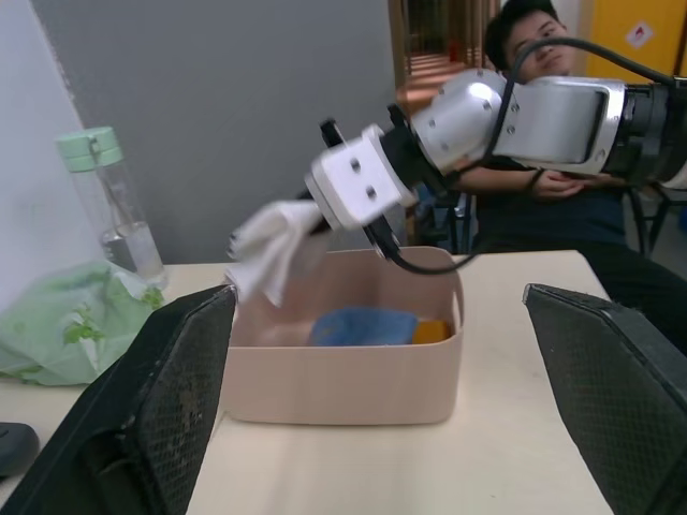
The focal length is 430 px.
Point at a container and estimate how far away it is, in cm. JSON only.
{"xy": [91, 155], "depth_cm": 53.6}
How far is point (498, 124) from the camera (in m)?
0.275
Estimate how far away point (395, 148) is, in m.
0.285
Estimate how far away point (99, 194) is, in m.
0.567
